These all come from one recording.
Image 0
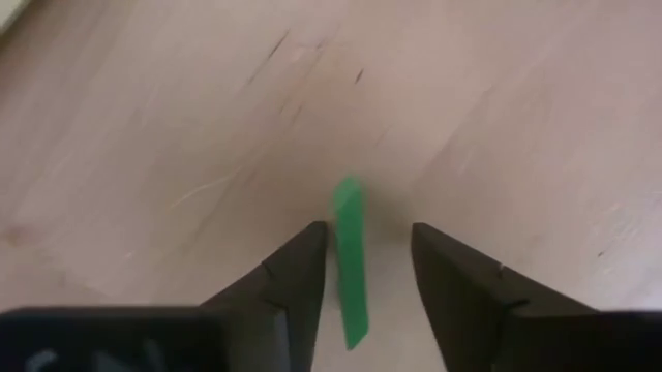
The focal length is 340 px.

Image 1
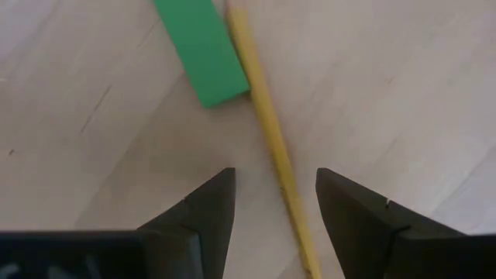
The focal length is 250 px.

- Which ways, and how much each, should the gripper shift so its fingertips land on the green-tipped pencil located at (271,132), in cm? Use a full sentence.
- In the tool frame, the green-tipped pencil located at (271,132) is offset from the fingertips by 0.1 cm left, 2.1 cm up and 0.2 cm forward.
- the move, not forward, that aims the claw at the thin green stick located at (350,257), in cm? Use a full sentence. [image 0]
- In the plane perpendicular to the gripper's axis, the tool must move to align with the thin green stick located at (350,257) by 0.4 cm left and 0.3 cm down.
